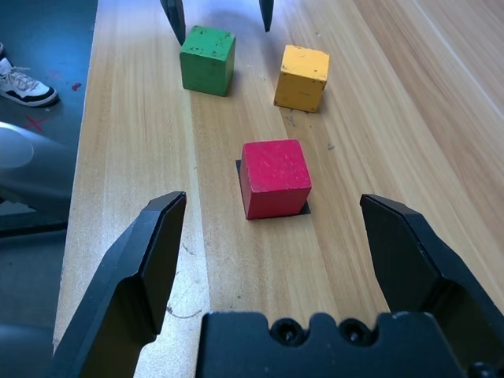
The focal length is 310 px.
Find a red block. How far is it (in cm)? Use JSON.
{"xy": [276, 176], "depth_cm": 20.2}
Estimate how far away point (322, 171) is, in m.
0.26
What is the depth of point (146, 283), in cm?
7.9
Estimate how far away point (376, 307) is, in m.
0.20
